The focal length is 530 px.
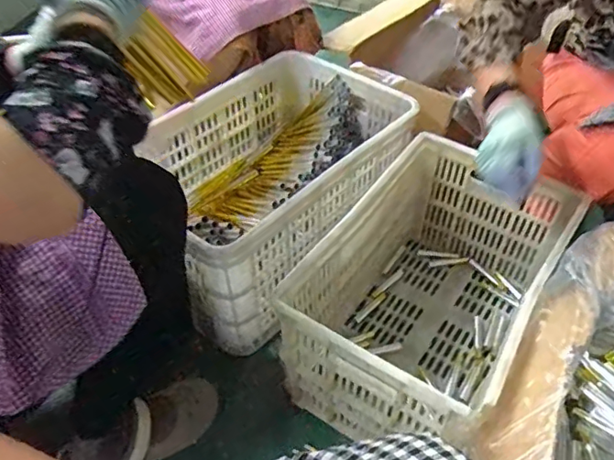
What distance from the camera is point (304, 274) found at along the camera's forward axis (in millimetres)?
745

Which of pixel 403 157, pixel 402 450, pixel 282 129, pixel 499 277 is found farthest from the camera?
pixel 282 129

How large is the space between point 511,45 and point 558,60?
28.7cm

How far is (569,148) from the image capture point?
828 mm

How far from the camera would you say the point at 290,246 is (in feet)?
2.912

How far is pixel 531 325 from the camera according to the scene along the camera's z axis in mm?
699

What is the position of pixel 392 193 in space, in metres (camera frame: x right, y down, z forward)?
(0.155, -0.065, 0.955)

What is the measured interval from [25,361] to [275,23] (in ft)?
2.645

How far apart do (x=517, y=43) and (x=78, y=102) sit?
2.106 ft

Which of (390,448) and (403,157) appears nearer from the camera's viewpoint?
(390,448)

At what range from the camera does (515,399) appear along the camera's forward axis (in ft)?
2.051

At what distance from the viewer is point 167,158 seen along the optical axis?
1.023 m

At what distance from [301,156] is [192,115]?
0.219 metres

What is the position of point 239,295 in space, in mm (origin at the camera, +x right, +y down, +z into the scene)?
(-104, 101, 828)

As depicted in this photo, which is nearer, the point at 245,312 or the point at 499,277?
the point at 245,312

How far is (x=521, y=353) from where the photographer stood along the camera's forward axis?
0.690m

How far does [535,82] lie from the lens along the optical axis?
103.6cm

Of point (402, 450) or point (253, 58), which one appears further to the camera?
point (253, 58)

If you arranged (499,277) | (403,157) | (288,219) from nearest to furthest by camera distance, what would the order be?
(288,219) < (403,157) < (499,277)

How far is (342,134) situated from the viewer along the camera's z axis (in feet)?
3.522

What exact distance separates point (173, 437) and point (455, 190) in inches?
25.86

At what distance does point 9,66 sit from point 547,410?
2.419 feet

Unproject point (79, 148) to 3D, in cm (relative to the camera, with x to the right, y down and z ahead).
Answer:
(-17.4, -6.2, 41.6)
